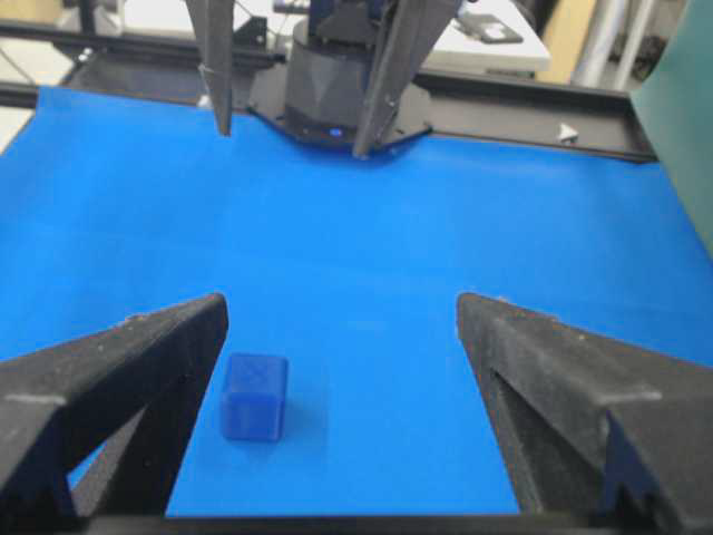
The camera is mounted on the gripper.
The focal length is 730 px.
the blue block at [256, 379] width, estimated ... 0.038 m
